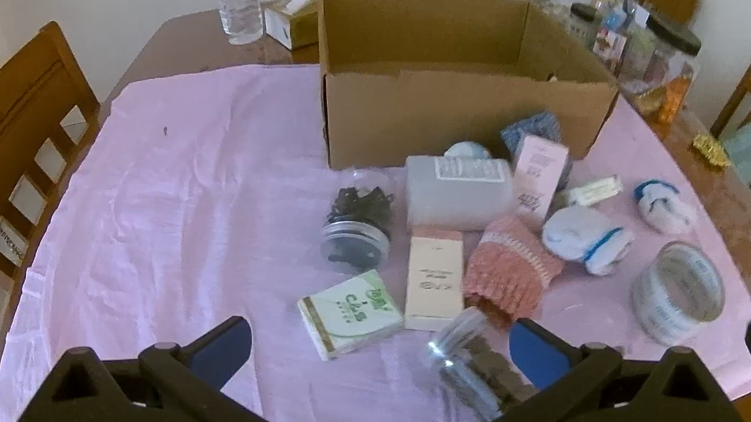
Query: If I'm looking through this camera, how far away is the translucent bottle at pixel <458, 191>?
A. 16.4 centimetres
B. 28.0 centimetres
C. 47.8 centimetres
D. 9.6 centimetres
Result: B
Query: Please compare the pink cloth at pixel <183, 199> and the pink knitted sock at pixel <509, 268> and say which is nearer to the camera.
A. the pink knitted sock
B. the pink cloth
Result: A
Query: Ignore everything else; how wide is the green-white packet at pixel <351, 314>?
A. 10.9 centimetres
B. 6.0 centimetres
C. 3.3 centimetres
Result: B
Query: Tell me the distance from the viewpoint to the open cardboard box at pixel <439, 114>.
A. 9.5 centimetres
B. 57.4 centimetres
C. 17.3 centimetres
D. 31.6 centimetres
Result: D
